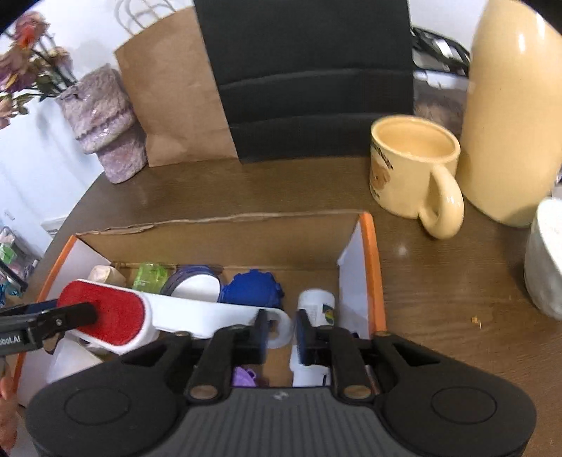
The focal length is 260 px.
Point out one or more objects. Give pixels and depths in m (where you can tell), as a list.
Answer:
- cream thermos jug (513,113)
- blue cap (253,288): 0.217 m
- yellow bear mug (415,165): 0.202 m
- white tube (314,306): 0.186 m
- white bowl (544,260)
- white lid (197,287): 0.243 m

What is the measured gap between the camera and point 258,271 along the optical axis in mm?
231

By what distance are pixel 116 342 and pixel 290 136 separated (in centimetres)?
32.0

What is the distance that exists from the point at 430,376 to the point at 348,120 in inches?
12.69

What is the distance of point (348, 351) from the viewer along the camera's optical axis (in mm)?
78

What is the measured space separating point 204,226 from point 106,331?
0.395ft

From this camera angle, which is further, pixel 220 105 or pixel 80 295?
pixel 220 105

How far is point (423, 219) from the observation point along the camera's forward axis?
0.756 feet

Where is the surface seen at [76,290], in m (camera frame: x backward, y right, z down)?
(-0.189, -0.194, 0.034)

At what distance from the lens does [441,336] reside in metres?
0.175

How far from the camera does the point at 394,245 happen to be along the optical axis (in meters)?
0.238

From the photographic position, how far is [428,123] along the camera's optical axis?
9.11 inches

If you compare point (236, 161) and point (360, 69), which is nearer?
point (360, 69)

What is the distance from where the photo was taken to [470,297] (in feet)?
0.613

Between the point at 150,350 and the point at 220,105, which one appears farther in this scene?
the point at 220,105

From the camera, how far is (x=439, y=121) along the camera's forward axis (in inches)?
10.80

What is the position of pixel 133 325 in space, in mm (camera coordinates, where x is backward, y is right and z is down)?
(-170, -112, 54)

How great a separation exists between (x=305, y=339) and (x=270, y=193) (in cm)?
25.2
